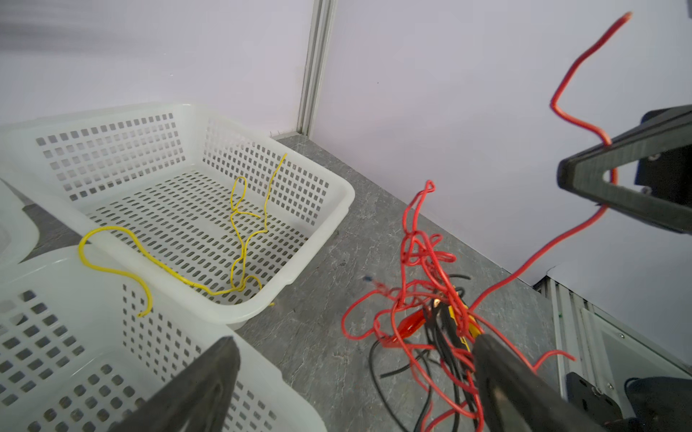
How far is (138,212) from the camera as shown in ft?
1.15

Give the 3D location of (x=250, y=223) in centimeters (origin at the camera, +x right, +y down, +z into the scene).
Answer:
(-16.4, 1.6, 39.7)

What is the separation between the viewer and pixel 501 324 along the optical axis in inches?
16.10

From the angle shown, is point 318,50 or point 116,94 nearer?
point 116,94

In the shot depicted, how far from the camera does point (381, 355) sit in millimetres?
314

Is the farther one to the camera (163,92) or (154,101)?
(163,92)

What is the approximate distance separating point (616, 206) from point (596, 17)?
1.450 feet

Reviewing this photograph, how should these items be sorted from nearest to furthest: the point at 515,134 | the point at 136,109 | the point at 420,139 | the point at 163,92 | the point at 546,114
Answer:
the point at 136,109, the point at 163,92, the point at 546,114, the point at 515,134, the point at 420,139

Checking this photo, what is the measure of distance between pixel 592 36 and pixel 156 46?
689 mm

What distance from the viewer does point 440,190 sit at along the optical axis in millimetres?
603

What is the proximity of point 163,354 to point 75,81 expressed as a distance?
1.229 ft

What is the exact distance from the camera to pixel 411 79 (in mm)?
544

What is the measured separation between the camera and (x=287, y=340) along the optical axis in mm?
294

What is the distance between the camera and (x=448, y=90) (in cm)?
51.5

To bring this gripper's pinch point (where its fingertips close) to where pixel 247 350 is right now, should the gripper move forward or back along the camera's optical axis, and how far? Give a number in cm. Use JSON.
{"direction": "forward", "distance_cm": 8.7}

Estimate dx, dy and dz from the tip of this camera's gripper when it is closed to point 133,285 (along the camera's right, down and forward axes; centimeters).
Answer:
(-17.4, 0.4, 10.0)

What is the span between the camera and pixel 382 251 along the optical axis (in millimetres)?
451

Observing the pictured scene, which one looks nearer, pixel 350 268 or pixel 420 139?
pixel 350 268

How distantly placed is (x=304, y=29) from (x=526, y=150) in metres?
0.56

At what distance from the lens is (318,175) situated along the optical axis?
39.3cm

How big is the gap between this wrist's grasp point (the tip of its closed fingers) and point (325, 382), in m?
0.22

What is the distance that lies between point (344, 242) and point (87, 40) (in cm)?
44.5

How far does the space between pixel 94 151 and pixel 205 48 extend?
24.3 cm

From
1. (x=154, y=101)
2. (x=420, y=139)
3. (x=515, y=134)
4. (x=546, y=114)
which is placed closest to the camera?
(x=154, y=101)

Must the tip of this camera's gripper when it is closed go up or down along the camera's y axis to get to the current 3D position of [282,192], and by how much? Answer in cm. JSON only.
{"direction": "up", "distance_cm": 8.4}

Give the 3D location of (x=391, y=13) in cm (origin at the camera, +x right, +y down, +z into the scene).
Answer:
(8.6, -39.7, 51.7)

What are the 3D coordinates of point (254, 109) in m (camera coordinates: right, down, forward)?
(-0.233, -0.232, 0.585)
